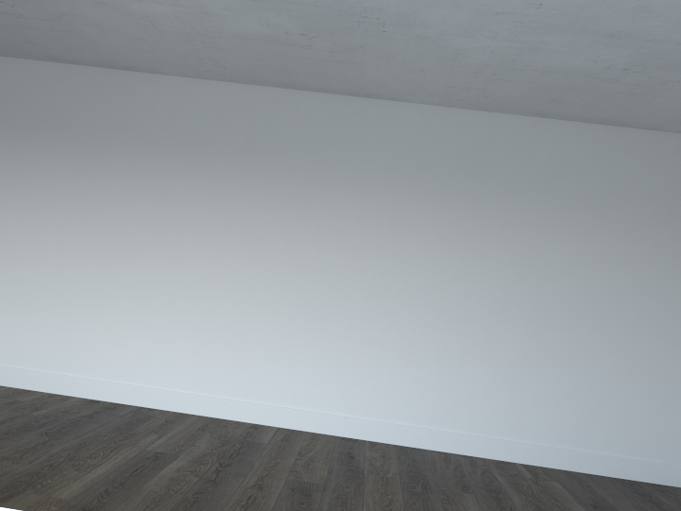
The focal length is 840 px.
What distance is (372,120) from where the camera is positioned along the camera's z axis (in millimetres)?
8032

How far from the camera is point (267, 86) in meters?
8.08

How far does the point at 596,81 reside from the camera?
6.55 metres

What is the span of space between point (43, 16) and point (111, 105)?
1597 mm

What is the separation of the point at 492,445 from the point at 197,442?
2.80m

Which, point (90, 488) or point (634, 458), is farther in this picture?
point (634, 458)

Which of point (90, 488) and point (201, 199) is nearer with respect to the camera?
point (90, 488)

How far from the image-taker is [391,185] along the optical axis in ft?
26.2

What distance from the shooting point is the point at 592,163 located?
312 inches

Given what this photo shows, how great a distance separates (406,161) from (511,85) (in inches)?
54.7

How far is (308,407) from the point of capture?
7927 mm

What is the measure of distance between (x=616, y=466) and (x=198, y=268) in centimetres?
428

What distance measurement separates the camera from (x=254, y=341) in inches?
314

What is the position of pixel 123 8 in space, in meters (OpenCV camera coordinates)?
(-1.61, -1.84, 6.13)

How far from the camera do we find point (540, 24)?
5.41m

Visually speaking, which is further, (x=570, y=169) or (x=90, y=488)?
(x=570, y=169)

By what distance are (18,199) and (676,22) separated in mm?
6070

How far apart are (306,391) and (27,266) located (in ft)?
9.80

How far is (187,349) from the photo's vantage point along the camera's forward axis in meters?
8.00

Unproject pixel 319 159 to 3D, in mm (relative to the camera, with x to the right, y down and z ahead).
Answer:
(-201, -925, 8030)

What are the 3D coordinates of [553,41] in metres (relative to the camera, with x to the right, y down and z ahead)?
(1.43, -1.45, 5.71)
